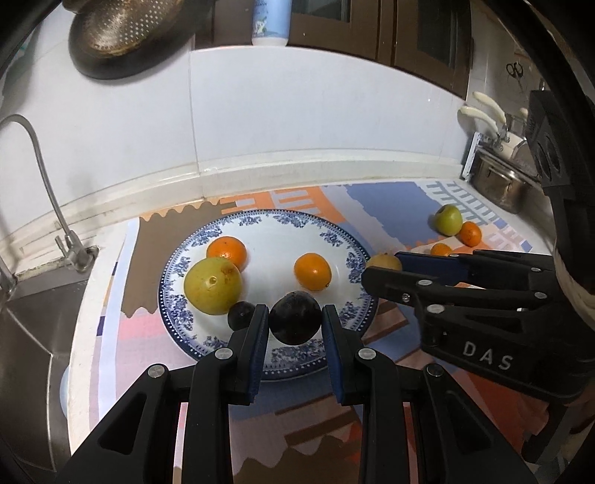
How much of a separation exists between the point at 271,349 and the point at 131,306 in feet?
0.501

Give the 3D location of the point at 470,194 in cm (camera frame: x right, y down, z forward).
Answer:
(44.4, -14.6, 43.9)

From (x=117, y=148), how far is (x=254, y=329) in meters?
0.352

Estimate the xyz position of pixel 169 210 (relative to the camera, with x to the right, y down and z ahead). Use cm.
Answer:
(-19.2, -6.5, 30.9)

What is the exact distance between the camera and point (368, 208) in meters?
0.341

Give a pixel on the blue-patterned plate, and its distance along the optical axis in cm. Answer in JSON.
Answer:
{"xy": [327, 238], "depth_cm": 26.5}

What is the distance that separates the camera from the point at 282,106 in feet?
1.003

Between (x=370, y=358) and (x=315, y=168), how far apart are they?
1.196 ft

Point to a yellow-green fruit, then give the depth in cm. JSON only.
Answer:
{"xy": [212, 285], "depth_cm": 16.1}

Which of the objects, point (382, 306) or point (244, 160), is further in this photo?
point (244, 160)

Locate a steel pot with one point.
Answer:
(501, 182)

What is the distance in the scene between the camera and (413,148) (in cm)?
44.3

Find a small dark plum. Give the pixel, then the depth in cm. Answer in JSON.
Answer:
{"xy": [240, 315], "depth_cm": 16.7}

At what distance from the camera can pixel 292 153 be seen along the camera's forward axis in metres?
0.367

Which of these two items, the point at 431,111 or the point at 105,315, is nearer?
the point at 105,315

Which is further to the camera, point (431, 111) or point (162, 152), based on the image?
point (431, 111)

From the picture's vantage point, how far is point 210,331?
16.9cm

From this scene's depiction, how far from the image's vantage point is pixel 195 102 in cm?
25.6

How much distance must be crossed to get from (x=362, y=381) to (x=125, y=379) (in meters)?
0.187

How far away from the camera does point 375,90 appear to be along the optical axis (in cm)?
32.6

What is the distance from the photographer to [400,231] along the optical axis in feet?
0.985
